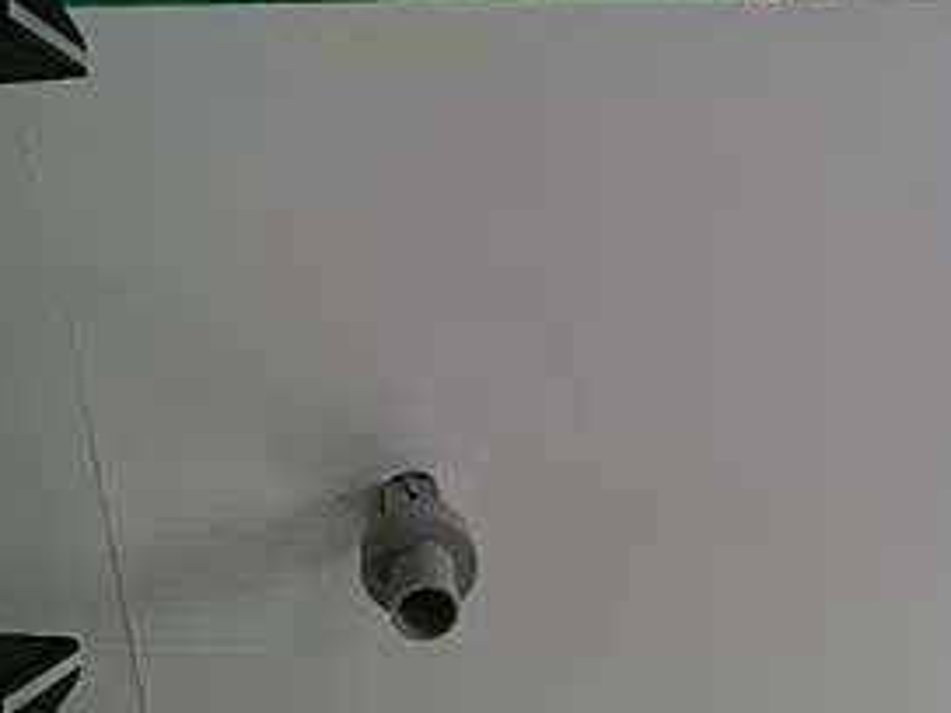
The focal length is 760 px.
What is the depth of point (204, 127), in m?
0.419
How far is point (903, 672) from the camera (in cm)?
60.2
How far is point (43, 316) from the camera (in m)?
0.440
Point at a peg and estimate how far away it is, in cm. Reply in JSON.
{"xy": [417, 571], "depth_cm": 39.0}
